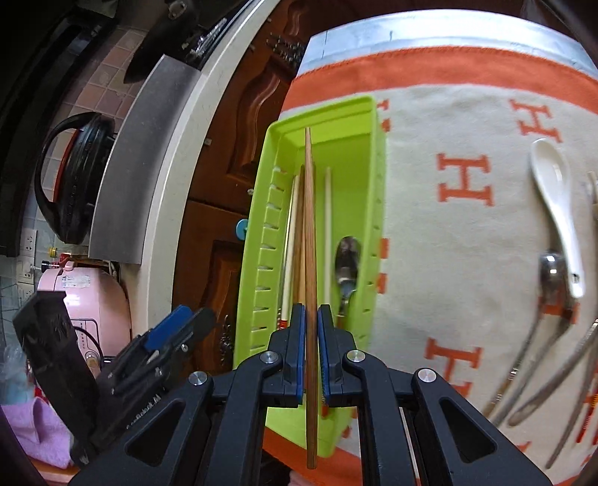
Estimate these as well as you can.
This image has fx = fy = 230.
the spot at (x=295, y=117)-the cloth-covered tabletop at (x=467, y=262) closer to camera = The cloth-covered tabletop at (x=467, y=262)
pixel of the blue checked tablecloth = Blue checked tablecloth not visible
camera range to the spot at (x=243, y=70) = 30.6 cm
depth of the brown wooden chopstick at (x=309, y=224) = 13.3 cm
